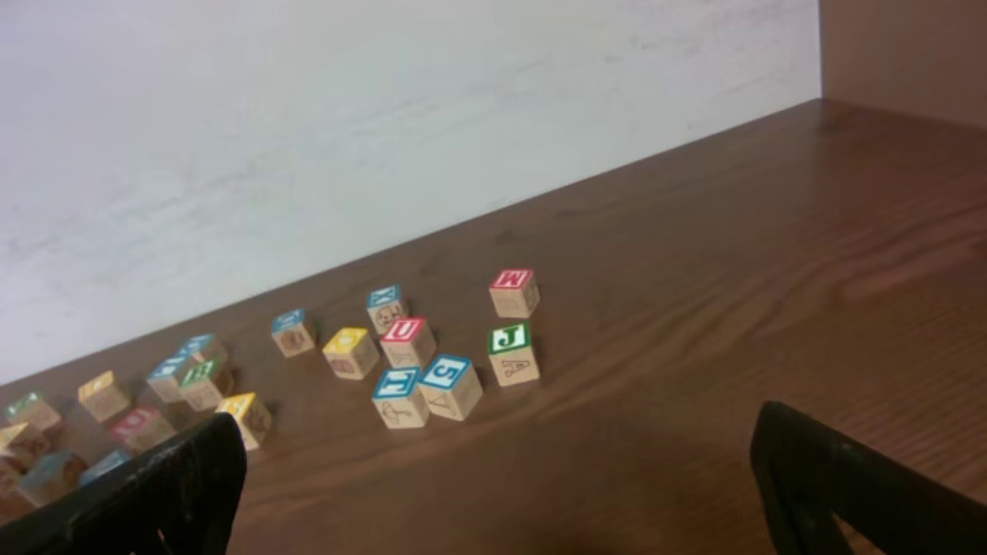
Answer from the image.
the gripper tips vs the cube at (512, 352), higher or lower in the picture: lower
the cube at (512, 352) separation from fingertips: 25 cm
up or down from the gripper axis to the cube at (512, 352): down
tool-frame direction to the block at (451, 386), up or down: down
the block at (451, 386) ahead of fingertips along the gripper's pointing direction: 20 cm
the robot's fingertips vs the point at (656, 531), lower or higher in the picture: higher
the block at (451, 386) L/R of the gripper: left
